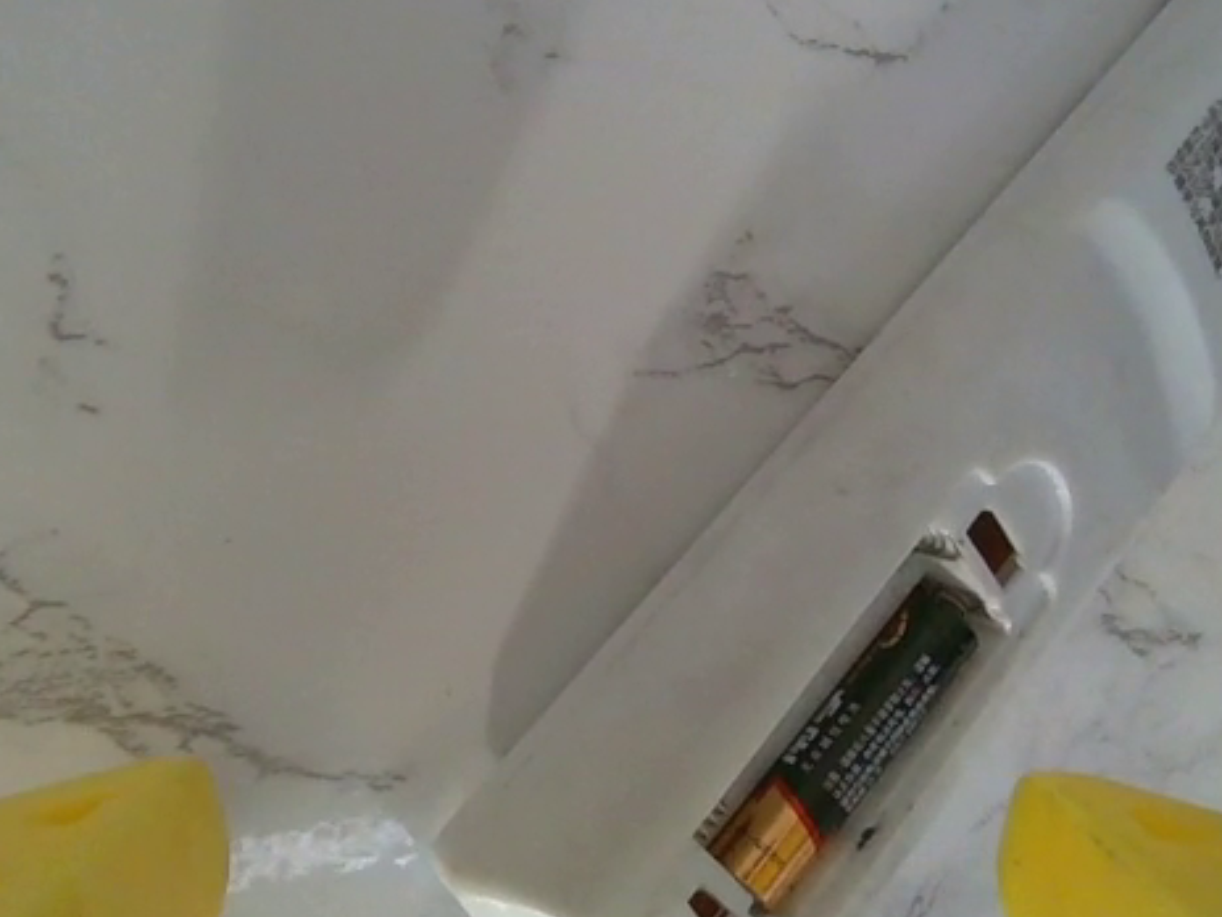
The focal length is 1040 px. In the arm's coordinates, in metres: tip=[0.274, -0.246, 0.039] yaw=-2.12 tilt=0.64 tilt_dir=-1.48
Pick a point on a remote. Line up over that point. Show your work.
Remote: at (952, 530)
Spot straight below the gripper: (543, 764)
Gap right in the picture ~ 0.051 m
Gap up in the picture ~ 0.022 m
Picture right, in the arm's axes = (cos(yaw), sin(yaw)) = (cos(-2.12), sin(-2.12)) = (-0.522, -0.853)
Picture up, in the arm's axes = (-sin(yaw), cos(yaw)) = (0.853, -0.522)
Move = gap right * picture right + gap up * picture up = 0.051 * (-0.522, -0.853) + 0.022 * (0.853, -0.522) = (-0.008, -0.055) m
New position = tip + move = (0.274, -0.246) + (-0.008, -0.055) = (0.266, -0.301) m
Distance to move = sqrt((-0.008)**2 + (-0.055)**2) = 0.056 m
Lined up before moving (within 0.02 m)? 0.056 >= 0.02, so no
